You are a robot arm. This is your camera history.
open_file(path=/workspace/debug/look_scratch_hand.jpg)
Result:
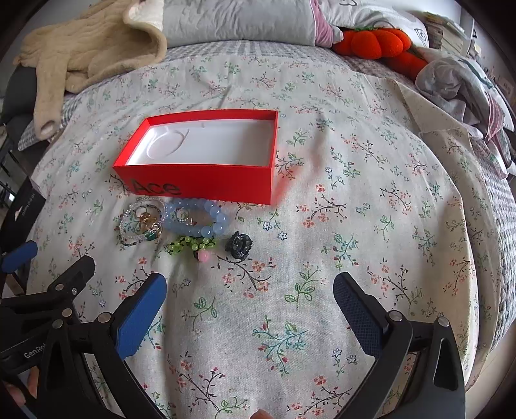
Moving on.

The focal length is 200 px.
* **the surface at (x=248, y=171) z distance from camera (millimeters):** 165
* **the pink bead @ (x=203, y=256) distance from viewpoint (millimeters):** 179
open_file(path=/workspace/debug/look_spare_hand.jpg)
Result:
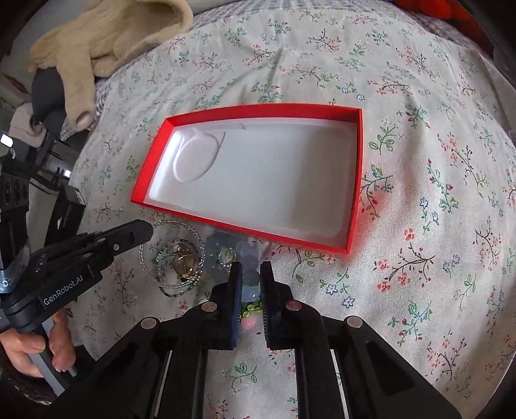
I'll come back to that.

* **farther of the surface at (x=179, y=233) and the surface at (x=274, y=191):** surface at (x=179, y=233)
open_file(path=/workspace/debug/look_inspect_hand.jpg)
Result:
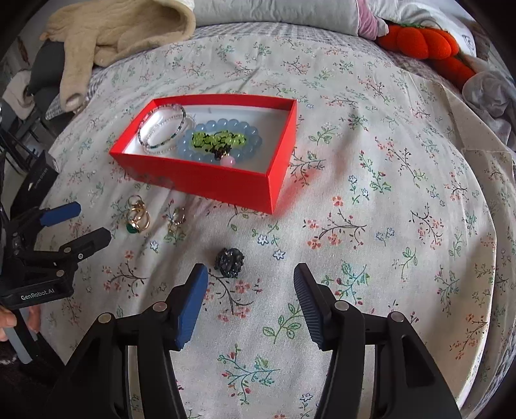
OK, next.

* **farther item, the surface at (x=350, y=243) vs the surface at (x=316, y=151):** surface at (x=316, y=151)
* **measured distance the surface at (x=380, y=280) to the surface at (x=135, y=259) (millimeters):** 231
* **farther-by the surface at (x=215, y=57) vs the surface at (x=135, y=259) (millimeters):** 155
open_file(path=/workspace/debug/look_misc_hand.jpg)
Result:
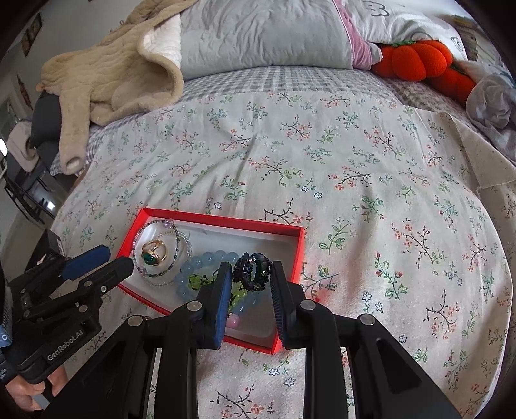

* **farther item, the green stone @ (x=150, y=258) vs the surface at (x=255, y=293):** green stone @ (x=150, y=258)
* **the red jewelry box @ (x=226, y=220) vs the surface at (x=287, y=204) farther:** surface at (x=287, y=204)
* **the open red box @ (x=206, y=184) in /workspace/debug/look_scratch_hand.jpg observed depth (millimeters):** 190
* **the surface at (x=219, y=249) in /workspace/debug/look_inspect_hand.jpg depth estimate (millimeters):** 164
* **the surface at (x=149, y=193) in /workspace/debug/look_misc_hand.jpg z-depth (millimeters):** 298
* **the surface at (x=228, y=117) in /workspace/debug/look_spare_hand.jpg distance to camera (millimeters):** 153
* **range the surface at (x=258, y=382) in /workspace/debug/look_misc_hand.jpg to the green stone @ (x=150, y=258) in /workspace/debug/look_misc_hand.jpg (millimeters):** 156
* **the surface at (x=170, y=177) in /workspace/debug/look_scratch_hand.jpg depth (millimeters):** 188
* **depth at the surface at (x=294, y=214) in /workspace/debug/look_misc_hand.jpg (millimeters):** 217
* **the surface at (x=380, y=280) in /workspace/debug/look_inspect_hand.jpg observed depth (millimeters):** 140
